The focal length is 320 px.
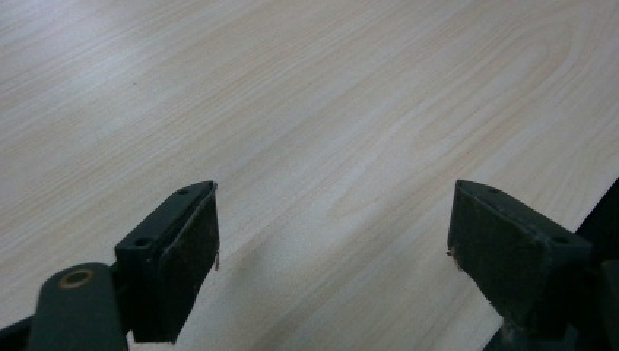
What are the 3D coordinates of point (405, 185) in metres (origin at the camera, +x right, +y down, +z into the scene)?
(0.040, 0.004, 0.132)

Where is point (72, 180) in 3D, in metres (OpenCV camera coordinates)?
(-0.100, 0.002, 0.133)

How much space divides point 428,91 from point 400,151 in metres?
0.040

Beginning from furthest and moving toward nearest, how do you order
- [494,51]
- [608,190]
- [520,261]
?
[494,51] → [608,190] → [520,261]

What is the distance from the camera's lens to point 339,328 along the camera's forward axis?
10.7cm

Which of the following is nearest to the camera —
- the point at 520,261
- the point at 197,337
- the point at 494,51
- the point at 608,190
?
the point at 520,261

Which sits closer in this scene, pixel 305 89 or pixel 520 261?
pixel 520 261

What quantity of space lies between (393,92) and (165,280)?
0.131 meters

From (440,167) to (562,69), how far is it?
95mm

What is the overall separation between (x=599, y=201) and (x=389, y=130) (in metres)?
0.090

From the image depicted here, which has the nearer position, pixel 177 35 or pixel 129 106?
pixel 129 106

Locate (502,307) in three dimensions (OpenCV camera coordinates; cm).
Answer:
(4.4, 3.0, 7.2)

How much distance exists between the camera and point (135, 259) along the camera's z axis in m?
0.062

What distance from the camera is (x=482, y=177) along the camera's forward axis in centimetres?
13.4

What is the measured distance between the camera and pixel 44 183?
0.132m

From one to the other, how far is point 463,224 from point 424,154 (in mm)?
58

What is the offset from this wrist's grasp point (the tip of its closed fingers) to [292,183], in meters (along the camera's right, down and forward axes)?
(-0.017, -0.004, 0.019)

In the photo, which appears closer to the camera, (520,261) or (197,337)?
(520,261)

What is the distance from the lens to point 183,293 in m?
0.072

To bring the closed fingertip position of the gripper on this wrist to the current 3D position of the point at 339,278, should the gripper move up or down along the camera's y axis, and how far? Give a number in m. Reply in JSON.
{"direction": "down", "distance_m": 0.030}

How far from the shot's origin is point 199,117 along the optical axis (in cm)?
14.8

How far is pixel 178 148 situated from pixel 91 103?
54 mm

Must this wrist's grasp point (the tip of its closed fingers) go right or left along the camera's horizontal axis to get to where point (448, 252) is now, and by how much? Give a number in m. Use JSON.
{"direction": "right", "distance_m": 0.043}

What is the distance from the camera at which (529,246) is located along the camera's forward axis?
0.211 feet

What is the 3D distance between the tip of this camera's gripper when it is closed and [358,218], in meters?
0.018

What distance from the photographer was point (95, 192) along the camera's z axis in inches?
5.13

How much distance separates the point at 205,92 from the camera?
155 mm
